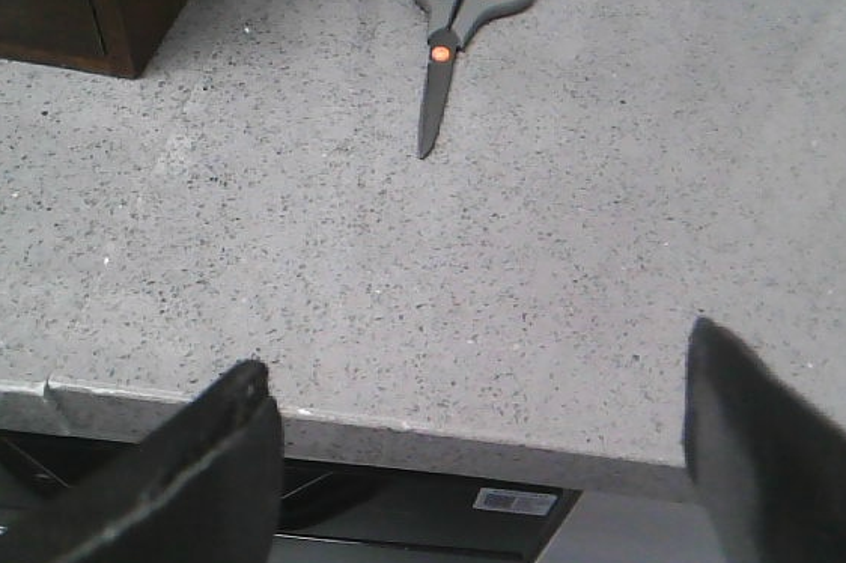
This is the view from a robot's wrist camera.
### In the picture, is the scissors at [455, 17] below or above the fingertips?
The scissors at [455, 17] appears above the fingertips in the picture.

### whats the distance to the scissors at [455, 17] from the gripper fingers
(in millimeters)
Looks like 372 millimeters.

